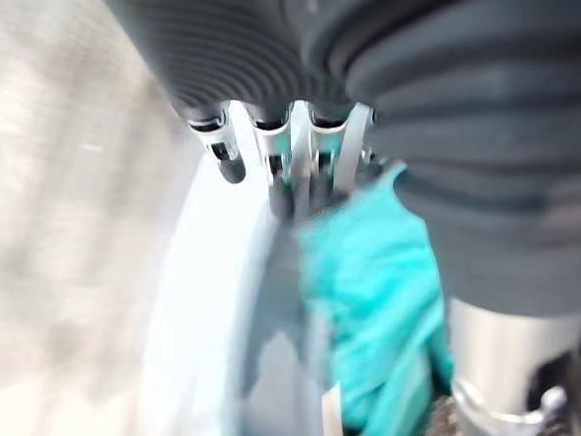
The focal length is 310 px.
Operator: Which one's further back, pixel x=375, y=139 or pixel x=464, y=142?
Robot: pixel x=375, y=139
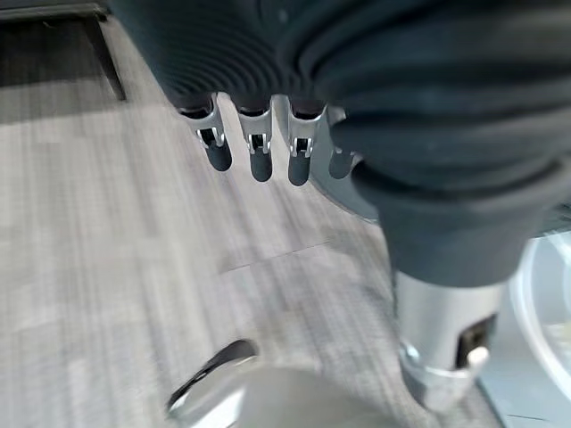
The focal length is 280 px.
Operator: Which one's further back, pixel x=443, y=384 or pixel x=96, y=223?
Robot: pixel x=96, y=223
